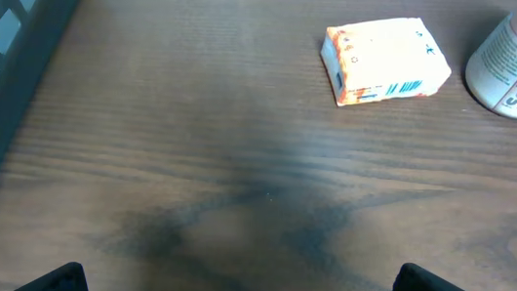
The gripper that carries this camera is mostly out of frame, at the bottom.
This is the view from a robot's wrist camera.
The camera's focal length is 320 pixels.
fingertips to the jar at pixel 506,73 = 23 cm.
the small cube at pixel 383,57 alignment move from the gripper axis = Right 10 cm, then up 5 cm.
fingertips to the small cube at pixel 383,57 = 18 cm.
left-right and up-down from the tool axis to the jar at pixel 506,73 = Right 18 cm, then up 4 cm.
